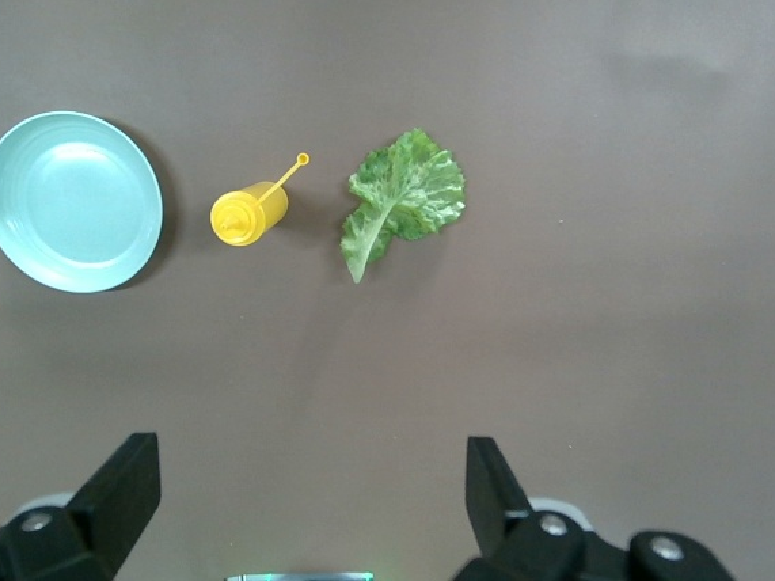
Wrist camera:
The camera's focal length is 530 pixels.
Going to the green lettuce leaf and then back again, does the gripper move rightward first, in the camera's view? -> yes
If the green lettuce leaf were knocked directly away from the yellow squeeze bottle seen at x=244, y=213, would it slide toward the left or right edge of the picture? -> right
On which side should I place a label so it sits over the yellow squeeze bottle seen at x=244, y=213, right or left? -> left
